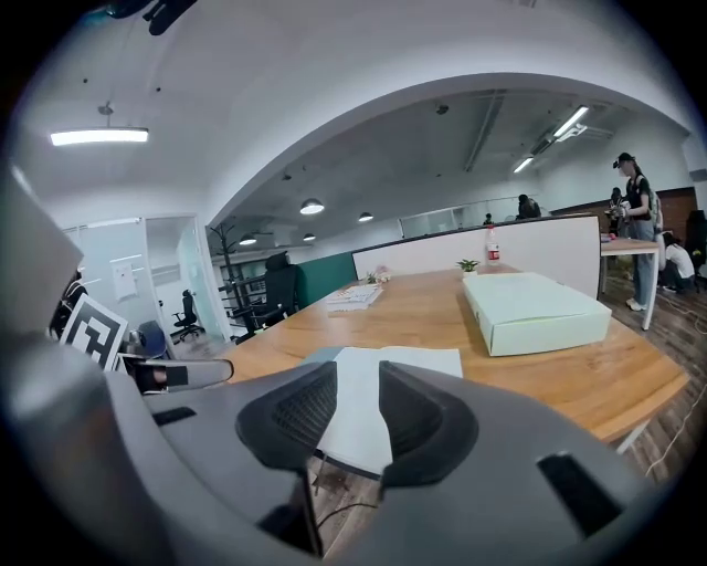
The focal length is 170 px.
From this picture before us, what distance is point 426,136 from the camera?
2.739 meters

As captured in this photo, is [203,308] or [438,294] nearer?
[438,294]

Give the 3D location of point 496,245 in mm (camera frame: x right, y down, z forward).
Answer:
(760, -192, 748)

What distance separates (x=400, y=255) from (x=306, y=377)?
1021 millimetres

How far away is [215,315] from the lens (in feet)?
7.717

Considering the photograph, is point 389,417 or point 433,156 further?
point 433,156

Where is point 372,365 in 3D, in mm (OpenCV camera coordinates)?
(26, 143, 264)

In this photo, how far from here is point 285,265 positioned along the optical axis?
1511 millimetres

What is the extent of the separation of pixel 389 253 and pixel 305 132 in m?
1.367

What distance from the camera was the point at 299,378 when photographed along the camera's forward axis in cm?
7.5

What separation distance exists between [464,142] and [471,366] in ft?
15.984

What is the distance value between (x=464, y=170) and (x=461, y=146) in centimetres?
107.1

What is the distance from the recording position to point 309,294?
4.820 ft

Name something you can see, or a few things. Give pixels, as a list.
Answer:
- white page [409,362]

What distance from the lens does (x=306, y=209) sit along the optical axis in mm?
3134

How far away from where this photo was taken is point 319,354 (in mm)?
343

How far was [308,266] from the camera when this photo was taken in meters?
1.437

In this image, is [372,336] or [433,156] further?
[433,156]
